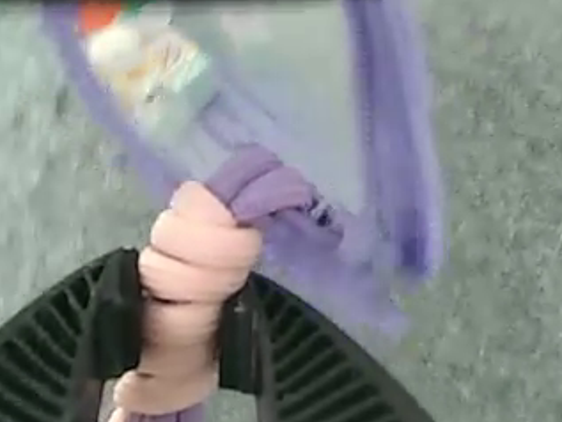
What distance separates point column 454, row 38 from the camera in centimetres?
About 33.0cm.

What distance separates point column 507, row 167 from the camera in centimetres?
About 31.2cm.

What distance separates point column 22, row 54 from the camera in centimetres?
About 34.6cm.

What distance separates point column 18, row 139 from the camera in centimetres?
About 33.4cm.

